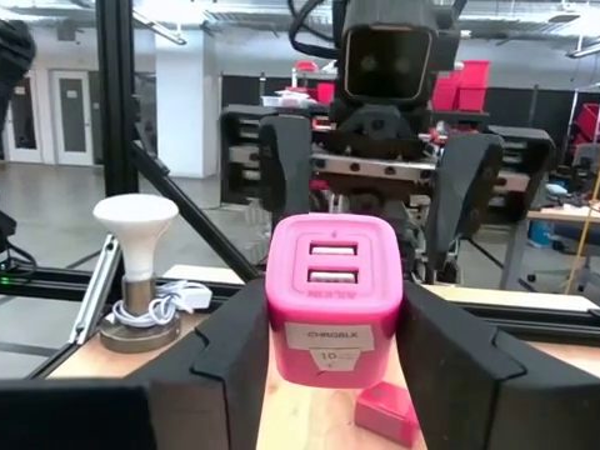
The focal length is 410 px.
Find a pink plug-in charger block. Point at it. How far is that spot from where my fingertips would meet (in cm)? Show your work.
Where the fingertips would meet: pixel (331, 296), depth ≈ 10.9 cm
Pink plug-in charger block: pixel (334, 270), depth ≈ 10.3 cm
Forward = object depth − fingertip depth = 10.3 − 10.9 = -0.6 cm
Right of the fingertips ≈ 0.0 cm
Down from the fingertips ≈ -0.8 cm
Distance = √(forward² + right² + down²) = √((-0.6)² + 0.0² + (-0.8)²) = 1.0 cm
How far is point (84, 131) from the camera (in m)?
5.101
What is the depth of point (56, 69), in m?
4.869
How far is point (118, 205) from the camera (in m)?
0.465
